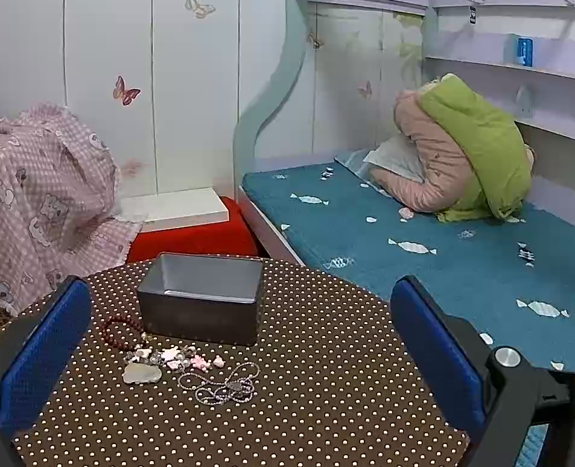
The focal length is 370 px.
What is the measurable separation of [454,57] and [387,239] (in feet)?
3.812

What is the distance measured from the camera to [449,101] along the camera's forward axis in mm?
1358

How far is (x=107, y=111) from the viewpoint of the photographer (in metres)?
1.425

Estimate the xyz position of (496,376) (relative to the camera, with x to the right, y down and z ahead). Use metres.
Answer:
(0.048, 0.034, 0.070)

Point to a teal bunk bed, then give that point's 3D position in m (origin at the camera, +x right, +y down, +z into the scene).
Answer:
[452,253], at (0.558, 0.082, 1.178)

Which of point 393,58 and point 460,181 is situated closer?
point 460,181

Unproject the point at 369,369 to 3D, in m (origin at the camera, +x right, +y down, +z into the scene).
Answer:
(0.096, 0.158, 0.403)

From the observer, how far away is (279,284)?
21.79 inches

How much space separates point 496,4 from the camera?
1.364 metres

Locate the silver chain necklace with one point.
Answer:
(235, 389)

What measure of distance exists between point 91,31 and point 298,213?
116.3 cm

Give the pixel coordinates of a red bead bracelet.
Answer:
(120, 331)

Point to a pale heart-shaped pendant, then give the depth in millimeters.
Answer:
(141, 373), 370 millimeters

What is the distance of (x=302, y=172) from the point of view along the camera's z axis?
1.825 metres

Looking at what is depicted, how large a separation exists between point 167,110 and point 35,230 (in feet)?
2.969

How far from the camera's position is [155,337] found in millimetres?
433

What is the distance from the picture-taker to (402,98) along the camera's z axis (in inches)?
60.23

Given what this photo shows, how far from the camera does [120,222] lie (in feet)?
4.489

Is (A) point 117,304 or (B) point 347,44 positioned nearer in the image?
(A) point 117,304

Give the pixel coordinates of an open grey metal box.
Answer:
(202,303)

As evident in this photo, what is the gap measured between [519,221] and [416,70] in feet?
3.578

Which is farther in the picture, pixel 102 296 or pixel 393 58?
pixel 393 58

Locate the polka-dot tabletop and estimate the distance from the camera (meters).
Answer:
(241, 463), 0.291 meters
